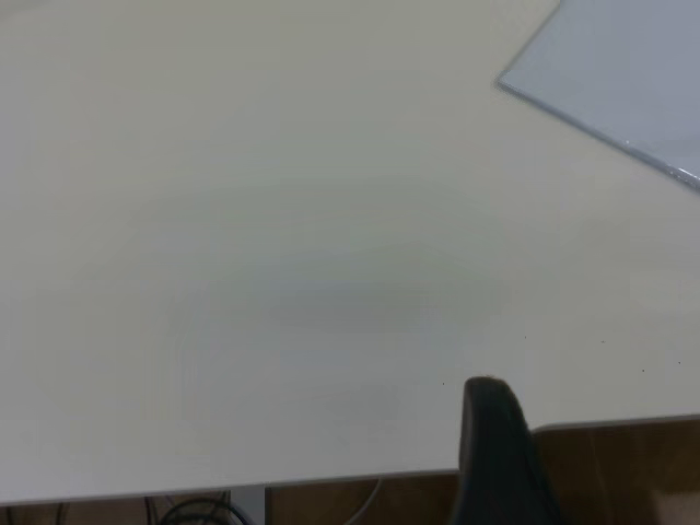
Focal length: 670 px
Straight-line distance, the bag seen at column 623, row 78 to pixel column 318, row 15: twenty-eight centimetres.
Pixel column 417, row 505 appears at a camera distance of one hundred thirty-one centimetres.
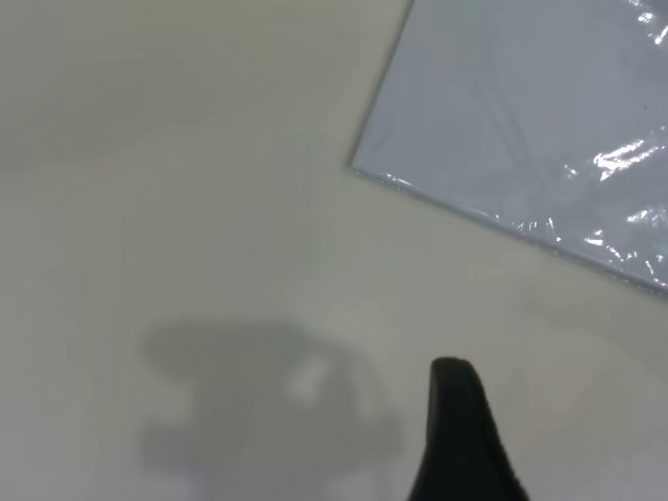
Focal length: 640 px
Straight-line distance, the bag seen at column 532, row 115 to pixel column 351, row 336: twenty centimetres.
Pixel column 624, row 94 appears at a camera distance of forty-six centimetres.
